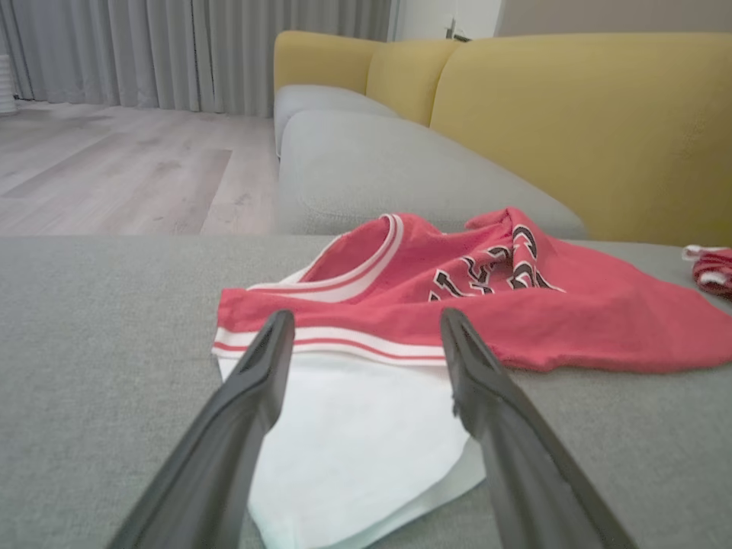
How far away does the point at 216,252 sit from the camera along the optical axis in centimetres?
33.7

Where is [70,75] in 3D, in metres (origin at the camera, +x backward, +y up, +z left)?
(-2.849, 1.552, 2.291)

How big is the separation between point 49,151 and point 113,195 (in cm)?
77.1

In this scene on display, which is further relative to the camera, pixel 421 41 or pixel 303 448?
pixel 421 41

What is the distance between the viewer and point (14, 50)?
268.8 centimetres

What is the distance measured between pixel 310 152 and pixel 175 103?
295.6 centimetres

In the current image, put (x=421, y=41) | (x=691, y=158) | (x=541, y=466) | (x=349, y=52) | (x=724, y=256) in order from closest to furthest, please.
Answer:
(x=541, y=466)
(x=724, y=256)
(x=691, y=158)
(x=421, y=41)
(x=349, y=52)

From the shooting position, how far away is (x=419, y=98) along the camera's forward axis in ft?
5.398

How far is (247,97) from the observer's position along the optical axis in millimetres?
3232

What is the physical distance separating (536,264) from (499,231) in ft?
0.189

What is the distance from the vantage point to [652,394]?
22.6 centimetres

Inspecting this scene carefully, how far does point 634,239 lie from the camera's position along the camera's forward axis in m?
0.698

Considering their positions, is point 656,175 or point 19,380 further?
point 656,175

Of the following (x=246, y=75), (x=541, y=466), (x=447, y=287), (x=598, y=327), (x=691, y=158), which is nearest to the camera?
(x=541, y=466)

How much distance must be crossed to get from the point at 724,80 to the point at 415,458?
78.8cm

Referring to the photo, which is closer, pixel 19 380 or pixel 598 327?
pixel 19 380

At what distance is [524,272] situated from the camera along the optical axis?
286 millimetres

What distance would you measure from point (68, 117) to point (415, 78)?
2334 mm

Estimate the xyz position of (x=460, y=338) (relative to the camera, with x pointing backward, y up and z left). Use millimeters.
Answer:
(-93, -16, -24)

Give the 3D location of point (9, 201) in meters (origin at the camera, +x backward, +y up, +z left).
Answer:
(-1.230, 0.250, 1.213)

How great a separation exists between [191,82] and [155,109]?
36.0 cm

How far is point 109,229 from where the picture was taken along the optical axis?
3.737 feet

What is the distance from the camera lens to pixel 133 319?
23.4cm
